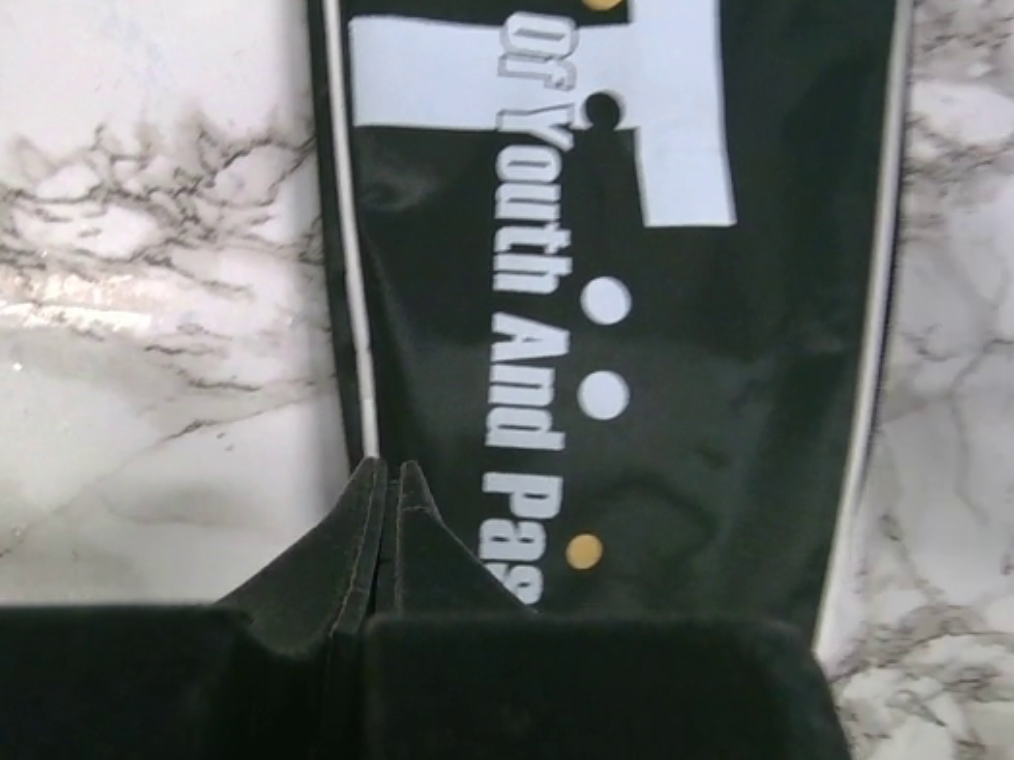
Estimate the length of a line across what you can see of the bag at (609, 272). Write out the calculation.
Physical span ≈ 15.4 cm
Endpoints: (328, 272), (889, 272)
Apparent span = 889 - 328 = 561 px
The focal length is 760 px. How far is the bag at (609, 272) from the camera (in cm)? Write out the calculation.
Depth = focal length * physical span / apparent span = 760 * 15.4 / 561 = 20.9 cm
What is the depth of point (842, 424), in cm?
20.3
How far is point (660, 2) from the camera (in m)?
0.204
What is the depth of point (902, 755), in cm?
27.9
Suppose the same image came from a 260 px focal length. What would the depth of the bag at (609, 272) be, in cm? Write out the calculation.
Depth = focal length * physical span / apparent span = 260 * 15.4 / 561 = 7.1 cm
